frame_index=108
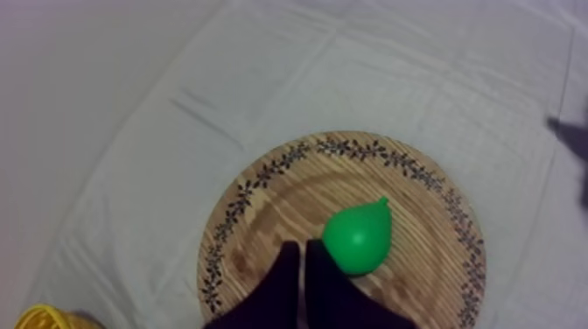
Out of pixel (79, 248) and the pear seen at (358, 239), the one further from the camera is pixel (79, 248).
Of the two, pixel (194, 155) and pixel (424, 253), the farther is pixel (194, 155).
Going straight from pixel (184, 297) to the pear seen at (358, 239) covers 24.2cm.
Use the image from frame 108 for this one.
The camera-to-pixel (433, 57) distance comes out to 43.0cm.
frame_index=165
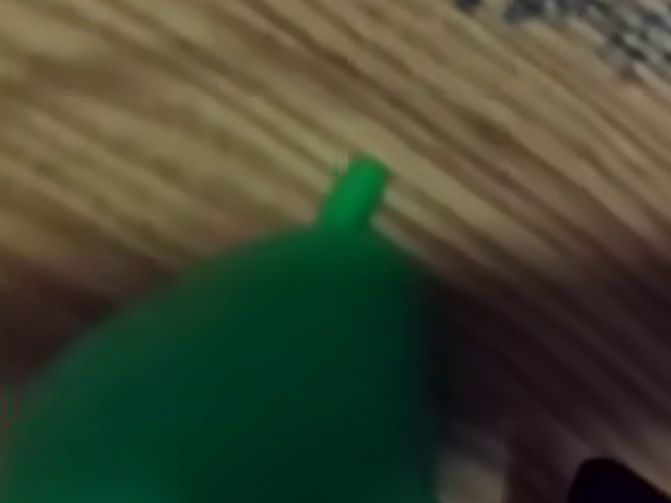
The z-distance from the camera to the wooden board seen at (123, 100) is 18.9cm.
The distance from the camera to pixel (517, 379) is 18.5cm.
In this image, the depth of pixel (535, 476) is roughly 18.5cm.
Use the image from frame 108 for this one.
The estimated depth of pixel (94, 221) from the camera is 47.7cm.
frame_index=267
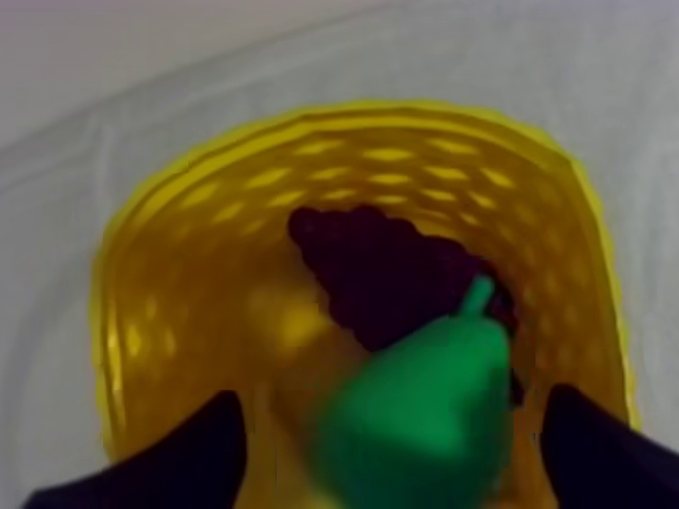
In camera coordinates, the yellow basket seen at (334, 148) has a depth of 21.7cm.
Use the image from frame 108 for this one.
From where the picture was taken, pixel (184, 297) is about 40.3cm away.
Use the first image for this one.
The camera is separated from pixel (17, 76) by 29.7cm.
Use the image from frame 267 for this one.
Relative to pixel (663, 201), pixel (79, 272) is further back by 6.4cm.
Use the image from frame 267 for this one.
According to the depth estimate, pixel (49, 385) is 32.0cm from the camera.
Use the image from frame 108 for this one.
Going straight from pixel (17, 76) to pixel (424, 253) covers 52.5cm.
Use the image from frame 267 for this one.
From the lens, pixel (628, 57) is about 28.0cm away.
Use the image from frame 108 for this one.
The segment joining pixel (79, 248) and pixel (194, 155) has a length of 26.3cm.
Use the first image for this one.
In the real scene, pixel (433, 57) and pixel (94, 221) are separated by 57.7cm, point to point.
